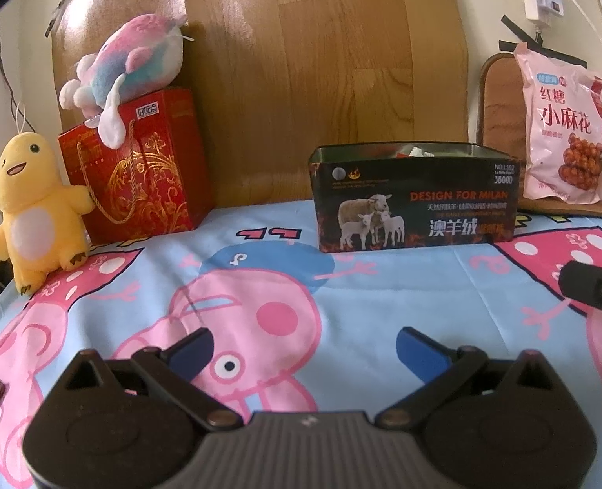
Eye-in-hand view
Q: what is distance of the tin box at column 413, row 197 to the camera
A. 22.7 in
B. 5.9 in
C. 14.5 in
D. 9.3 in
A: D.
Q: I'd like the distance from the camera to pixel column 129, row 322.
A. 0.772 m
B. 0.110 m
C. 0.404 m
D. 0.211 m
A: D.
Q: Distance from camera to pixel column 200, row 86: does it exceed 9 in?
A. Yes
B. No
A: A.
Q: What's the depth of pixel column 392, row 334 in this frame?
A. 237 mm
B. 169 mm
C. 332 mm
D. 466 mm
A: B.
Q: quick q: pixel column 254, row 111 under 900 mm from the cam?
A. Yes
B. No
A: A.
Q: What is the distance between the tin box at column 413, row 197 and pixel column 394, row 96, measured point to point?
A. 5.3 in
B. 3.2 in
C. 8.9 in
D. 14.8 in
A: C.
